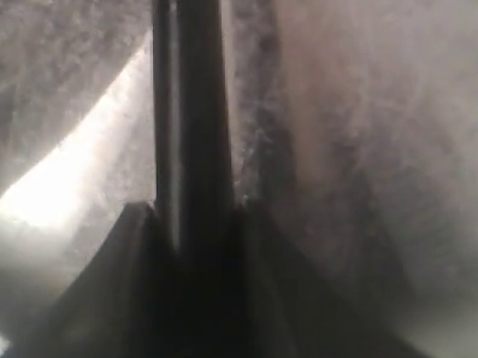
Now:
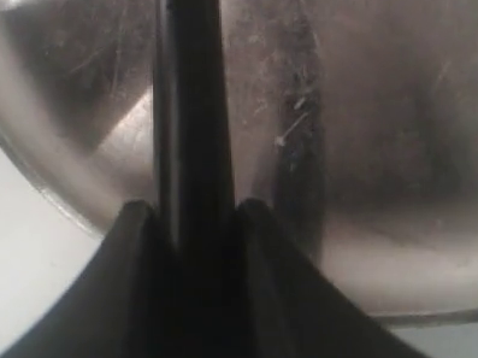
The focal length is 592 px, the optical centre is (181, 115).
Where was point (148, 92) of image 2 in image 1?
[44, 163]
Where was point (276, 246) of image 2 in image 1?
on the gripper
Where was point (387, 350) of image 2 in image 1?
on the gripper
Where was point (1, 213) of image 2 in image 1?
out of view
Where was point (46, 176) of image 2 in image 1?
out of view
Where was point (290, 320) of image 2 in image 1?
on the gripper
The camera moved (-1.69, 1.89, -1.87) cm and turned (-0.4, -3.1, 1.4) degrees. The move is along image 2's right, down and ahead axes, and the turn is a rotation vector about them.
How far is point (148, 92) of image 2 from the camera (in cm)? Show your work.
Match in image 1: (44, 163)
Lens distortion: small
Without the rotation = (44, 163) rotated by (0.4, 3.1, -1.4) degrees = (79, 161)
Parallax in x = 79 - 148 = -69 px
Pixels from centre = 79 - 181 = -102 px
Depth = (focal length * move right - pixels from centre * move ahead) / parallax = (592 * (-1.69) - (-102) * (-1.87)) / (-69) = (-1000.48 - 190.74) / (-69) = -1191.22 / (-69) = 17.3 cm
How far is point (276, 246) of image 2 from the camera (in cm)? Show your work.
Match in image 1: it moves with the camera, so can't triangulate
Depth: about 10.3 cm
